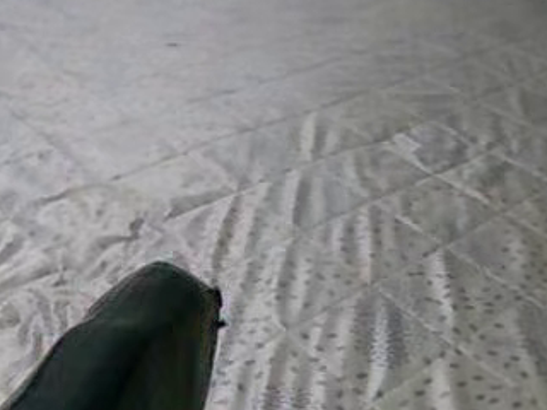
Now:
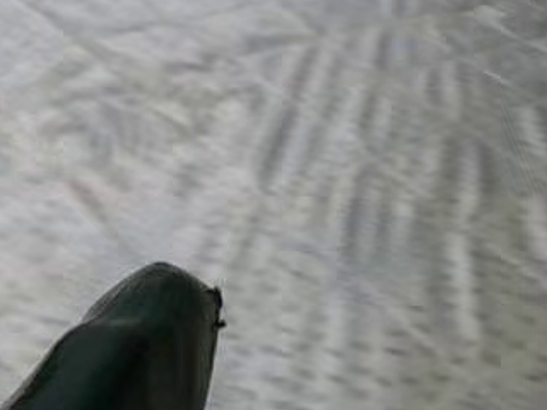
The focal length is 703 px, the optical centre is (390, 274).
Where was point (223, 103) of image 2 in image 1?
hidden
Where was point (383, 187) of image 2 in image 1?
[298, 367]
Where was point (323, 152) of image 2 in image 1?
[243, 330]
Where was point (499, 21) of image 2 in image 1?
[414, 152]
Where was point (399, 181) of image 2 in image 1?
[312, 359]
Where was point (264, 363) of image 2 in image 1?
out of view
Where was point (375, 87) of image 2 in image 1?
[292, 246]
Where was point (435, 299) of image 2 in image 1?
out of view
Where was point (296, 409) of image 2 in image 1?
out of view
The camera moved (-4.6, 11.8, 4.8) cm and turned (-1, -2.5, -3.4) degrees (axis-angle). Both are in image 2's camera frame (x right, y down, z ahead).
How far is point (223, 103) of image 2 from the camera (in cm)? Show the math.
Match in image 1: hidden, so can't triangulate
Depth ~ 55.7 cm
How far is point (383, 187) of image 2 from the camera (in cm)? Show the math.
Match in image 1: (298, 367)
Lens distortion: small
With the camera's turn undone = (298, 367) rotated by (1, 2.5, 3.4) degrees = (324, 349)
Shift in y = 349 - 187 = 162 px
Pixels from centre = 349 - 274 = 75 px
Depth = (focal length * move down - pixels from centre * move ahead) / shift = (703 * 11.8 - 75 * 4.8) / 162 = (8295.4 - 360) / 162 = 7935.4 / 162 = 49.0 cm
